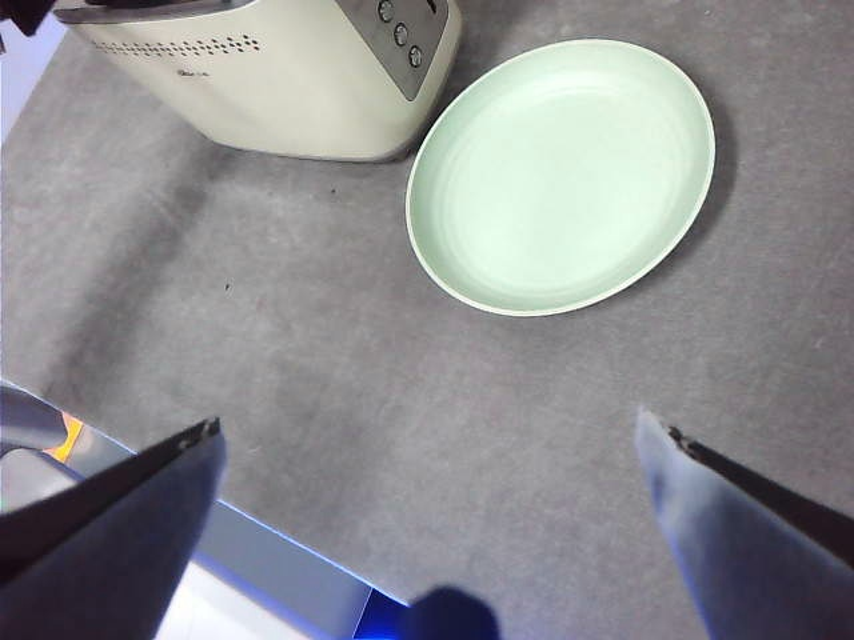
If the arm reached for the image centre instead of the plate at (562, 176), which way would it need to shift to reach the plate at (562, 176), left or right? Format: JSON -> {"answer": "right"}
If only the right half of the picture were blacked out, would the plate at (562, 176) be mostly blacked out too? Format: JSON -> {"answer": "yes"}
